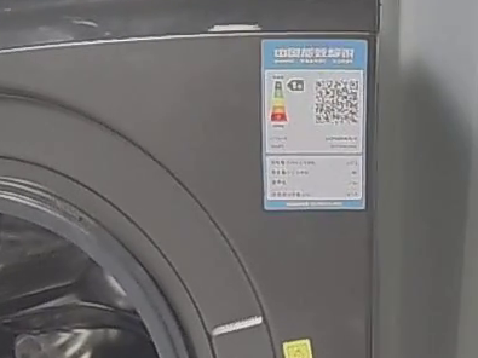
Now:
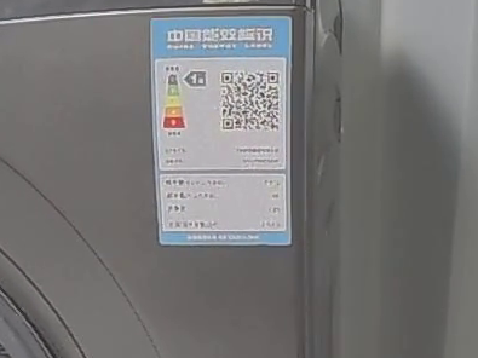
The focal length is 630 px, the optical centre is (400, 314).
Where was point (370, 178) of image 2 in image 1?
[391, 171]
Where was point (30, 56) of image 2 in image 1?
[163, 64]
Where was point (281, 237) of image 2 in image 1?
[358, 204]
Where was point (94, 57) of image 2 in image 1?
[216, 66]
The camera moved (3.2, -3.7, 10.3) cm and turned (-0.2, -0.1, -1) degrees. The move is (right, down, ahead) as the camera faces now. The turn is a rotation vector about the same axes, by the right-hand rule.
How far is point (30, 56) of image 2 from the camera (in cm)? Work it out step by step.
Same point in image 1: (163, 64)
Lens distortion: too large to triangulate
Estimated depth ≈ 26.5 cm
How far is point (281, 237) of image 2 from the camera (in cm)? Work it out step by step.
Same point in image 1: (358, 204)
Lens distortion: small
Without the rotation = (358, 204) rotated by (0.2, 0.1, 1) degrees = (361, 201)
Disparity in x = 361 - 281 = 80 px
Pixels from centre = 361 - 400 = -39 px
Depth = (focal length * move right - pixels from centre * move ahead) / disparity = (630 * 3.2 - (-39) * 10.3) / 80 = (2016 - (-401.7)) / 80 = 2417.7 / 80 = 30.2 cm
